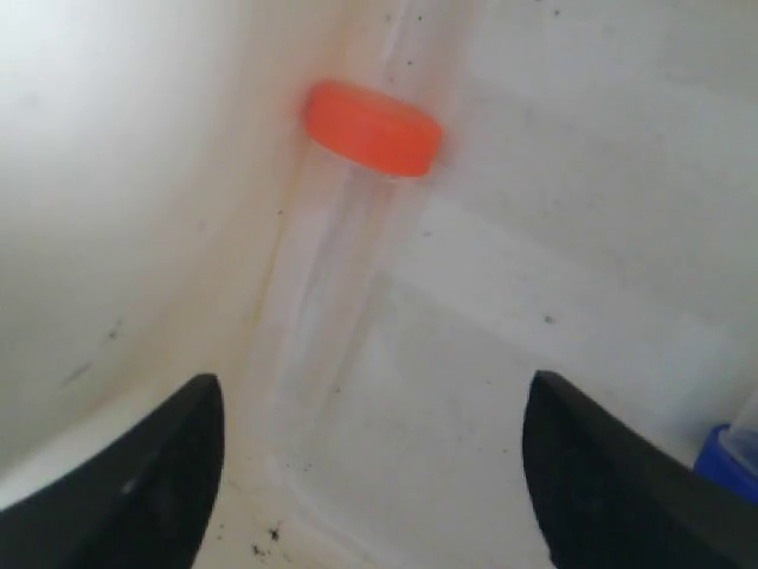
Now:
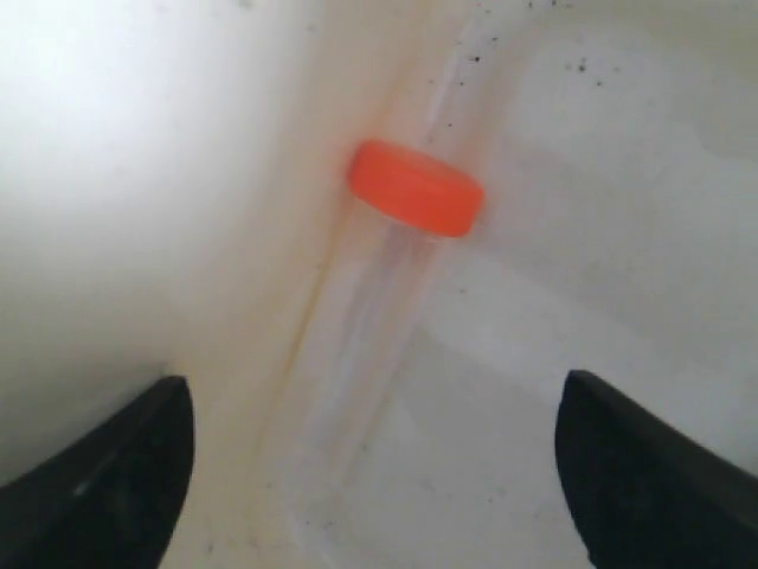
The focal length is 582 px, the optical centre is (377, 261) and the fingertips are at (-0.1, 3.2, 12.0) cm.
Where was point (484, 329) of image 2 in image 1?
[448, 271]
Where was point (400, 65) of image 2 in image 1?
[353, 0]
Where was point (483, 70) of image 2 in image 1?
[443, 5]
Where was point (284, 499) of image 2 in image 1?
[262, 444]
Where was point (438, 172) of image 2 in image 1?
[397, 112]
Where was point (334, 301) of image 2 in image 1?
[298, 247]
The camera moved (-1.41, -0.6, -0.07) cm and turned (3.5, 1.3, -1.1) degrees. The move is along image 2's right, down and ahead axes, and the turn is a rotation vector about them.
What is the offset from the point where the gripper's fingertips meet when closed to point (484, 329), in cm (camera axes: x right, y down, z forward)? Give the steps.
Match in image 1: (448, 271)
Lens distortion: small
Corrected for the turn = (448, 271) rotated by (-3.5, -1.3, 1.1) degrees = (434, 308)
Disparity in x = 434 - 484 = -50 px
Pixels from centre = 434 - 377 = 57 px
Depth = (focal length * move right - pixels from centre * move ahead) / disparity = (582 * (-1.41) - 57 * (-0.07)) / (-50) = (-820.62 - (-3.99)) / (-50) = -816.63 / (-50) = 16.3 cm
Right of the camera = (x - centre x) * depth / focal length = (484 - 377) * 16.3 / 582 = 3.0 cm
Down from the camera = (y - centre y) * depth / focal length = (329 - 261) * 16.3 / 582 = 1.9 cm
Offset = (right, down, depth) - fingertips = (3.0, 1.9, 16.3) - (-0.1, 3.2, 12.0) = (3.1, -1.3, 4.3) cm
Would the fingertips close on that exact spot? no
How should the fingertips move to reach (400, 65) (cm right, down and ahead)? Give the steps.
Match in image 1: (353, 0)
Lens distortion: small
Corrected for the turn = (353, 0) rotated by (-3.5, -1.3, 1.1) degrees = (345, 41)
Disparity in x = 345 - 400 = -55 px
Pixels from centre = 345 - 377 = -32 px
Depth = (focal length * move right - pixels from centre * move ahead) / disparity = (582 * (-1.41) - (-32) * (-0.07)) / (-55) = (-820.62 - 2.24) / (-55) = -822.86 / (-55) = 15.0 cm
Right of the camera = (x - centre x) * depth / focal length = (400 - 377) * 15.0 / 582 = 0.6 cm
Down from the camera = (y - centre y) * depth / focal length = (65 - 261) * 15.0 / 582 = -5.1 cm
Offset = (right, down, depth) - fingertips = (0.6, -5.1, 15.0) - (-0.1, 3.2, 12.0) = (0.7, -8.3, 3.0) cm
Would the fingertips close on that exact spot? no
